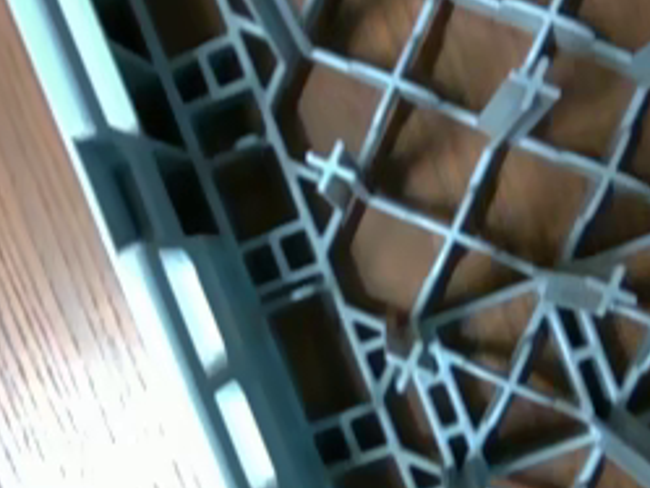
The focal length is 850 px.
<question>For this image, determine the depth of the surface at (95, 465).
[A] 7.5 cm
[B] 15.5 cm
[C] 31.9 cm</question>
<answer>C</answer>
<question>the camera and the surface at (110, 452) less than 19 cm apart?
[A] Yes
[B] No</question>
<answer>B</answer>
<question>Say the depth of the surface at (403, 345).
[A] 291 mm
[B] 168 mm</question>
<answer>A</answer>
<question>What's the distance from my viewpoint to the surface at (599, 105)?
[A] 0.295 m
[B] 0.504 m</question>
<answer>A</answer>
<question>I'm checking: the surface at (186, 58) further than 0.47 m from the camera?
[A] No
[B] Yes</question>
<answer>A</answer>
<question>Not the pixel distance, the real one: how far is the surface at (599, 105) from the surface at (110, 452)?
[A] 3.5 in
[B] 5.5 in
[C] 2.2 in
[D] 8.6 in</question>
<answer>D</answer>
